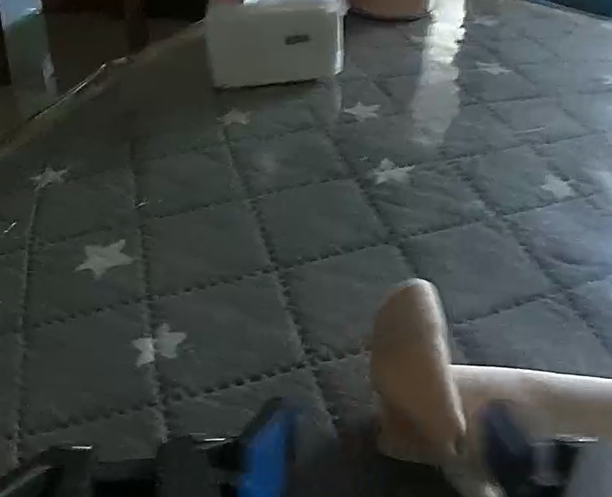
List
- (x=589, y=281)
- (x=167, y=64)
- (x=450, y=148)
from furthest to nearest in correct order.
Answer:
(x=167, y=64) > (x=450, y=148) > (x=589, y=281)

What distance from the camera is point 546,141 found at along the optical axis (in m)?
0.337

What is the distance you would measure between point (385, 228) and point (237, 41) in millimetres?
175

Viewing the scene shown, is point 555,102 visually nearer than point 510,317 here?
No

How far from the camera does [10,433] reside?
0.625ft

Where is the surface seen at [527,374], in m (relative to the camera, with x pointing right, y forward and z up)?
(0.067, 0.173, -0.038)

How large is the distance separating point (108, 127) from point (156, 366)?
19.4 cm

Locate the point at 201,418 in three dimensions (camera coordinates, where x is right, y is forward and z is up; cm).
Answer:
(-3.6, 19.7, -5.6)

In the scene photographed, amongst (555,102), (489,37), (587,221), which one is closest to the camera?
(587,221)

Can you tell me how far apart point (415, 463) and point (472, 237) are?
120 millimetres

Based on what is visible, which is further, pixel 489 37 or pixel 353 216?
pixel 489 37

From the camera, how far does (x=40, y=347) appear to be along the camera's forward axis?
221mm

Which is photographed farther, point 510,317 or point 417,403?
point 510,317

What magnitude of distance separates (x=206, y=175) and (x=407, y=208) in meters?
0.105

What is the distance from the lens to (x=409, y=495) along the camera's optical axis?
172mm

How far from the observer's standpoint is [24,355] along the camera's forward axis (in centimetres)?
21.8

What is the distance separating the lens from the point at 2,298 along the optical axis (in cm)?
24.4

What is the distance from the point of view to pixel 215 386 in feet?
0.681

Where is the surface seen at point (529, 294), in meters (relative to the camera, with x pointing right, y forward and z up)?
(0.091, 0.238, -0.019)

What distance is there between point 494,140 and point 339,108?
0.095 metres

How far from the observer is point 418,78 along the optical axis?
0.402 m

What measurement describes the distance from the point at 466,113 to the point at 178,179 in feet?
0.592

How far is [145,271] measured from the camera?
0.836 ft
